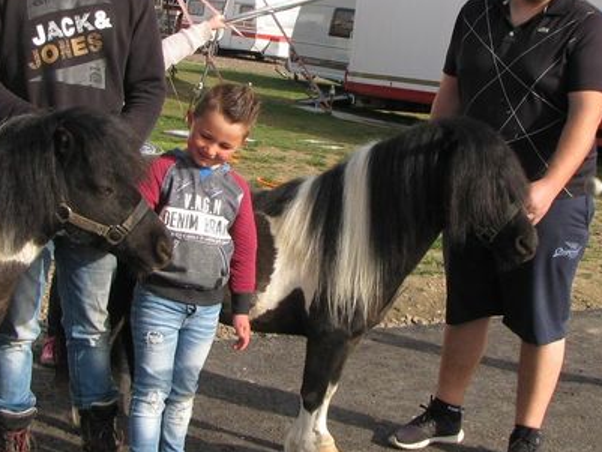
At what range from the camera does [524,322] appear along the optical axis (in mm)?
4274

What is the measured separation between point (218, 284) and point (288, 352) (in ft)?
6.69

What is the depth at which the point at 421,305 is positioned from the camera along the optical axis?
23.1ft

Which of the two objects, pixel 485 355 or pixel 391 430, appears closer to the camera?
pixel 391 430

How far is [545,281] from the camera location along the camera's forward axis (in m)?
4.20

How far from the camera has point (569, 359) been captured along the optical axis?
6156 millimetres

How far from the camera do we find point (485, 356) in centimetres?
610

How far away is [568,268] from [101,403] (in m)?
1.90

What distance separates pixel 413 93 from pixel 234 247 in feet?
50.6

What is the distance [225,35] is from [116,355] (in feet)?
106

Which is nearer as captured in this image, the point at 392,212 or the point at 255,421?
the point at 392,212

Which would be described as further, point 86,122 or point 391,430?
point 391,430

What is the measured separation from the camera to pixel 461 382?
4.63m

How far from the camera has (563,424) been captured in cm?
512

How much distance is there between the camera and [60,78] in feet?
12.5

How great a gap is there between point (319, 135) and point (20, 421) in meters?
13.5

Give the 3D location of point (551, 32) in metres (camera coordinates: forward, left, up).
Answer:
(4.04, -0.98, 0.76)

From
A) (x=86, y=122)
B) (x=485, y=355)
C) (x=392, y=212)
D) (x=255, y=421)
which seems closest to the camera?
(x=86, y=122)

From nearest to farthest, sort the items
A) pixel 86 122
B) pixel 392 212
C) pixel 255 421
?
1. pixel 86 122
2. pixel 392 212
3. pixel 255 421

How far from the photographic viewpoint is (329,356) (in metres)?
4.12

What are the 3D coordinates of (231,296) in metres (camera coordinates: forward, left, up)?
(3.85, 0.25, -0.26)

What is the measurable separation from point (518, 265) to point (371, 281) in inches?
22.3

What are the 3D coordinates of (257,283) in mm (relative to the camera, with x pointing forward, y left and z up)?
(4122, 170, -222)
